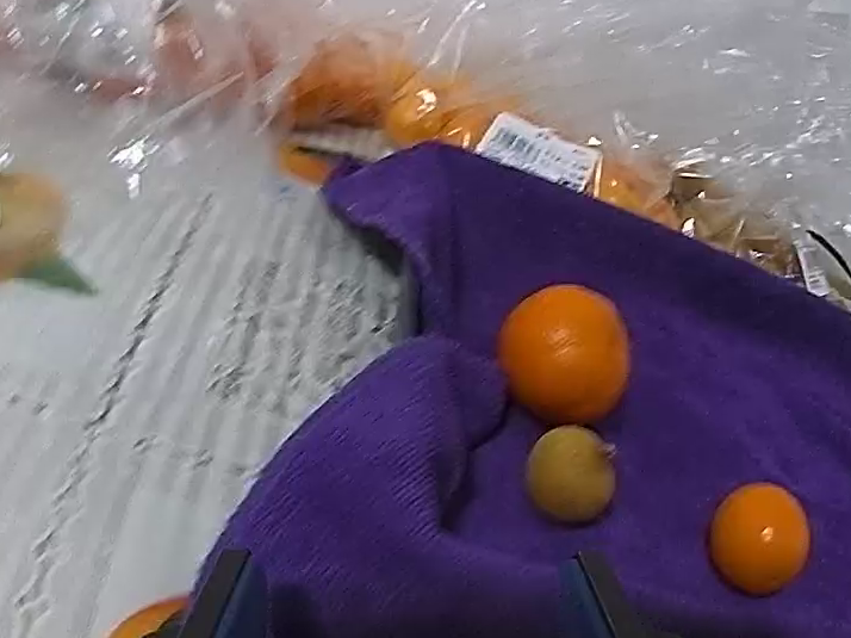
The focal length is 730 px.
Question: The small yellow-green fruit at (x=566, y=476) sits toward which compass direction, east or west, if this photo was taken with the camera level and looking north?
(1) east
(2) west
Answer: 1

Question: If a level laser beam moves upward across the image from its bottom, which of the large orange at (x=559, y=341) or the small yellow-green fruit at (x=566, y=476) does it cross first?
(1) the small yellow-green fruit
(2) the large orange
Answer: 1

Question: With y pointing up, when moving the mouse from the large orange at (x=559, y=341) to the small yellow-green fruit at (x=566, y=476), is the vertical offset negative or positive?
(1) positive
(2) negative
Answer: 2

